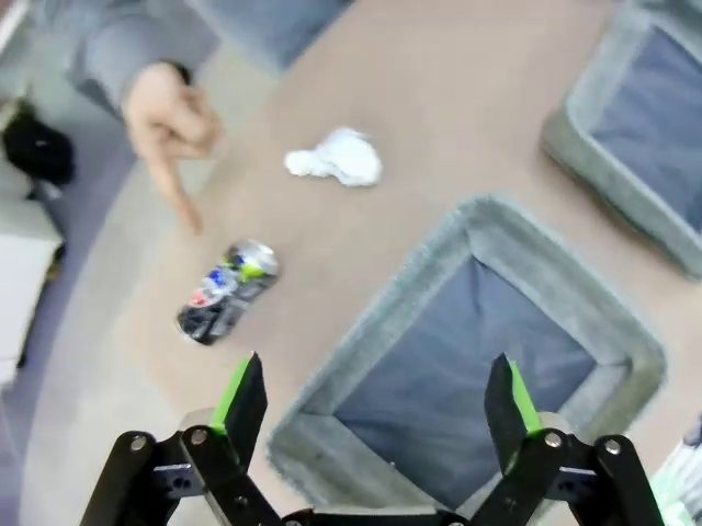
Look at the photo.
Estimate how far from the lens the crumpled paper wad at (335, 156) is. Tell me briefly.

35.8 cm.

the depth at the spot at pixel (225, 435)? Tell me briefly.

9.9 cm or so.

What is the distance between the camera and the dark can at (229, 290)? Tell me briefly.

Looks like 36.6 cm.

Can you tell if the spot at pixel (239, 83) is closer to the camera than the spot at pixel (445, 228)?

No.

Give me the range from the camera to the spot at pixel (136, 228). Tell me briefly.

Close to 157.1 cm.

What's the depth to the spot at pixel (464, 443)? Tell me briefly.

Depth: 34.5 cm.

How far are the spot at pixel (239, 83) and the spot at pixel (316, 249) from each other? Tell me briefly.

About 148.7 cm.

Looking at this photo, what's the depth of the spot at pixel (316, 249)? Tell me briefly.

Close to 39.3 cm.

